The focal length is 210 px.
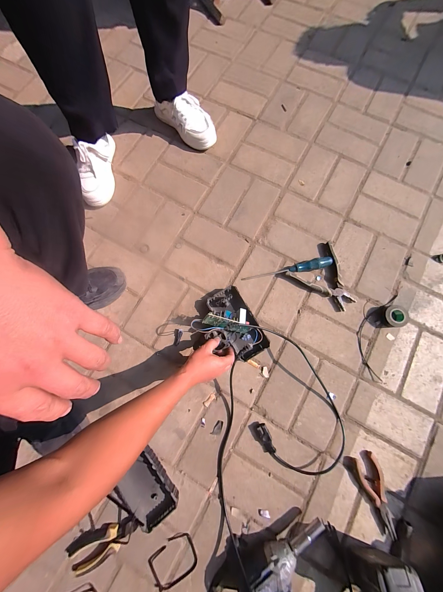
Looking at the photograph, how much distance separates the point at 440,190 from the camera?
0.64 m

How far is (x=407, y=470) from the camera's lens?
48.1 centimetres

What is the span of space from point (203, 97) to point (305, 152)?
40.0 cm

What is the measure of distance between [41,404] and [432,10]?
1628 millimetres

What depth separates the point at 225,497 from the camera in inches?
18.65

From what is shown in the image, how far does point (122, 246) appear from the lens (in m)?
0.61

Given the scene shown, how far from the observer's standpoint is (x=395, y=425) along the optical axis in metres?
0.50

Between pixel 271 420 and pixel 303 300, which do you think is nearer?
pixel 271 420

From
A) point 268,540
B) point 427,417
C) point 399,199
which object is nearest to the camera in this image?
point 268,540

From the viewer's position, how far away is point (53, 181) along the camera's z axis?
22.4 centimetres

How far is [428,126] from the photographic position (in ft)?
2.23

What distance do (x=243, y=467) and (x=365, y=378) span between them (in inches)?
14.39

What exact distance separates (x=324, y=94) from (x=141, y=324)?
3.148 ft

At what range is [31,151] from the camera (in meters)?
0.21

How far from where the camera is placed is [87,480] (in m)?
0.25

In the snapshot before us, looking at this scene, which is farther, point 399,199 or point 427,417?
point 399,199

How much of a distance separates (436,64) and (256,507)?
1463mm

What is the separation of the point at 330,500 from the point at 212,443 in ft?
0.94

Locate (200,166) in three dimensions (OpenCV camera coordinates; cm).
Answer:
(-6.5, -40.4, 65.7)

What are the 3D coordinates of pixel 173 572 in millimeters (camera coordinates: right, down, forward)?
(-100, 578, 438)

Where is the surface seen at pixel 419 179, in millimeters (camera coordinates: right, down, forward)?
(604, -353, 640)

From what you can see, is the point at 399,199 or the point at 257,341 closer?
the point at 257,341

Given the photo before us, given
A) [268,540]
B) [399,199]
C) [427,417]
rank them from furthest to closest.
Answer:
[399,199] > [427,417] > [268,540]
